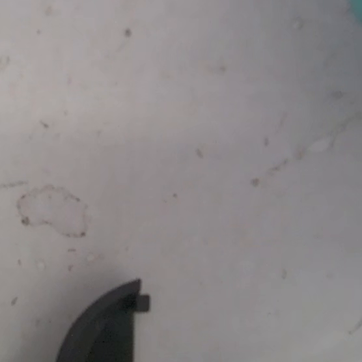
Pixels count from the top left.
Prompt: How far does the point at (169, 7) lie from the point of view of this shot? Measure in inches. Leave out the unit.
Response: 4.1

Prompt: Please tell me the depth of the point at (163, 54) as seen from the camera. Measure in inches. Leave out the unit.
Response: 4.1

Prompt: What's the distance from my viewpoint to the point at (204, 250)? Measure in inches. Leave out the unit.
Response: 4.4

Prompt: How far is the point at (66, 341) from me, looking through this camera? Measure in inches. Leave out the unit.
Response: 3.7

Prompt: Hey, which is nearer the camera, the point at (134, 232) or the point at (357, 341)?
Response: point at (134, 232)

